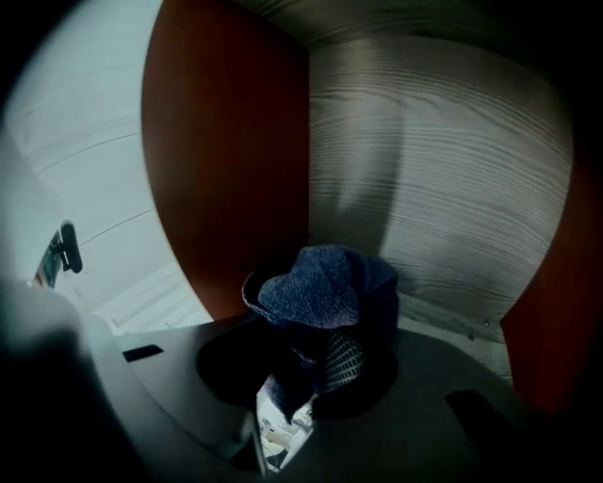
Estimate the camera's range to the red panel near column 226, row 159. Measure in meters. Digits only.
0.068
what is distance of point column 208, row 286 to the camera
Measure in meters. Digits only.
0.078
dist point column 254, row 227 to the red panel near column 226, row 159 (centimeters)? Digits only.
4.9
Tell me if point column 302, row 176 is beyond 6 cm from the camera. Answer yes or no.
yes
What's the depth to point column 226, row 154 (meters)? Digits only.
0.067
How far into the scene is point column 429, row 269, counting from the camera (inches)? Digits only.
4.2
